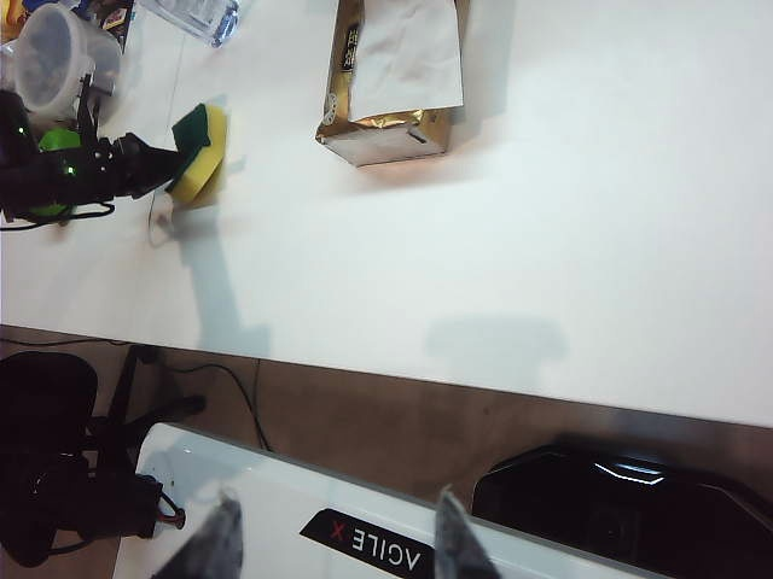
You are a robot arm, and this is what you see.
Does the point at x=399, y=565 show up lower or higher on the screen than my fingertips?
lower
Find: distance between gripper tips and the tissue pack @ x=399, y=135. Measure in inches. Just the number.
14
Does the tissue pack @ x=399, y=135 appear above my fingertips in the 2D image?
yes
